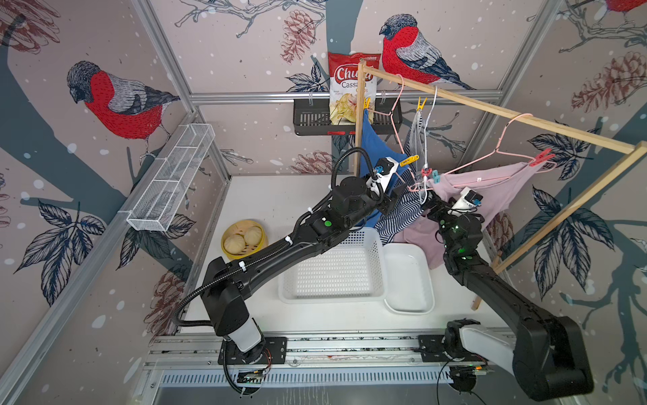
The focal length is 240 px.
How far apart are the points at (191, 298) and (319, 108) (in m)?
0.756
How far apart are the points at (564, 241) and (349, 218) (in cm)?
68.1
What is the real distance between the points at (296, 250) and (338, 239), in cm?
9.9
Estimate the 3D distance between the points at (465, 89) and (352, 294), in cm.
88.8
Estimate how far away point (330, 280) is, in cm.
89.1
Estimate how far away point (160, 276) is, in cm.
81.6
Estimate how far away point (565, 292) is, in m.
0.730
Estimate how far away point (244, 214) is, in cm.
108.9
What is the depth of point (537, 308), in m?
0.460
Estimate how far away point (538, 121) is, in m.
0.507
